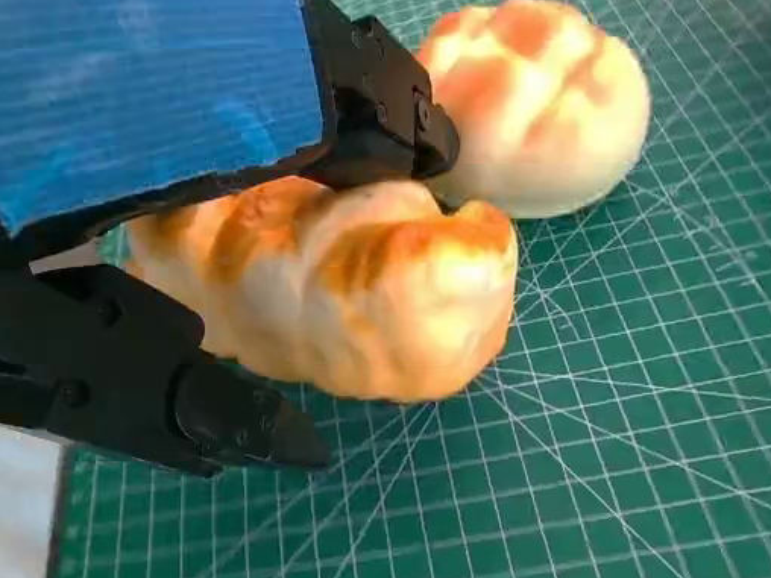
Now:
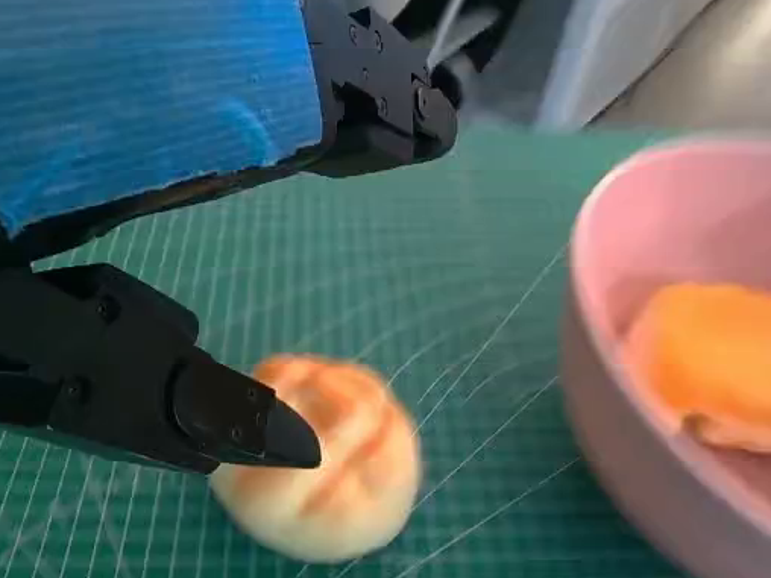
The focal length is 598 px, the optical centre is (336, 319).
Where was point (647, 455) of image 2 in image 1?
out of view
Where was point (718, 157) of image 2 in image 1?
out of view
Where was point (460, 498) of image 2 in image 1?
[703, 121]
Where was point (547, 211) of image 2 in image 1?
out of view
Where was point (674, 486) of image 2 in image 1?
out of view
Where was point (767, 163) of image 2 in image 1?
out of view
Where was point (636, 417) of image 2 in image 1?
out of view
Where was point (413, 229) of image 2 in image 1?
out of view
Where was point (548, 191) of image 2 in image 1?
out of view
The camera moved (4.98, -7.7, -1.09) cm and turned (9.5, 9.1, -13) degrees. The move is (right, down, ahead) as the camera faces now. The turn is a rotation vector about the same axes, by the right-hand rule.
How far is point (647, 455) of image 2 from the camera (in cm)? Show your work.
In image 1: out of view, so can't triangulate
Depth by eye ~ 14.9 cm
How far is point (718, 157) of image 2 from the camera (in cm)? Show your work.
In image 1: out of view, so can't triangulate
Depth by eye ~ 23.3 cm
